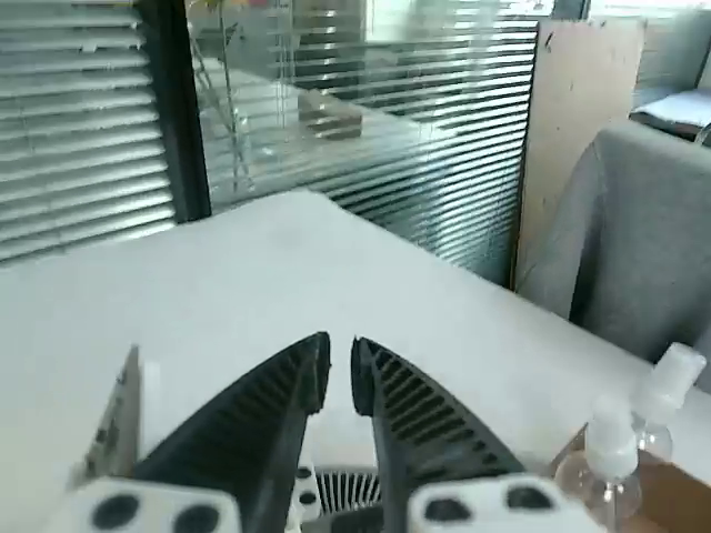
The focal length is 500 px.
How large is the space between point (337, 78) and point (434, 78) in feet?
0.828

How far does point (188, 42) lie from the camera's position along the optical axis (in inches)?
25.64

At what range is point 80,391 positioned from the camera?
1.417ft

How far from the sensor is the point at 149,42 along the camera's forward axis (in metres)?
0.630

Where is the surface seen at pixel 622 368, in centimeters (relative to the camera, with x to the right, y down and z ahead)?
(25.2, 9.9, 49.3)

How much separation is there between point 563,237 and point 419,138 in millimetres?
558

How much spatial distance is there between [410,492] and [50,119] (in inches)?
26.25

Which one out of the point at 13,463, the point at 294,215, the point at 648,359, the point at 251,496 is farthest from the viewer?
the point at 294,215

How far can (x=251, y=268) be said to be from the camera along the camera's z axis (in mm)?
627

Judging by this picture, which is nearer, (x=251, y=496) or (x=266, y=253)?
(x=251, y=496)

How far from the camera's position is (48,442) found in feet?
1.257

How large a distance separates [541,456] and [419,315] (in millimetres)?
201

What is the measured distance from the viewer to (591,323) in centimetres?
58.2

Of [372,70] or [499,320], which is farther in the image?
[372,70]

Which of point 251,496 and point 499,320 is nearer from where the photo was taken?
point 251,496

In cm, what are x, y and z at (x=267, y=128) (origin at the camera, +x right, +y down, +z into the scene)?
(-15.9, -22.4, 81.0)

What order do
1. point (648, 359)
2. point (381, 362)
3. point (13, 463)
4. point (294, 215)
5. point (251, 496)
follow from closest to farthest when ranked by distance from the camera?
1. point (251, 496)
2. point (381, 362)
3. point (13, 463)
4. point (648, 359)
5. point (294, 215)

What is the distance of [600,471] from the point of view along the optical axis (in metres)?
0.245

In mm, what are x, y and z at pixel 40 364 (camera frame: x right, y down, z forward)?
(-296, 89, 458)

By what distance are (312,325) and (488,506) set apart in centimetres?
46.2

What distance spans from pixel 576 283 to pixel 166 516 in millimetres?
588

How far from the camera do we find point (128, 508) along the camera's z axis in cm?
7.1

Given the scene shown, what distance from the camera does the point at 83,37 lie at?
582 mm
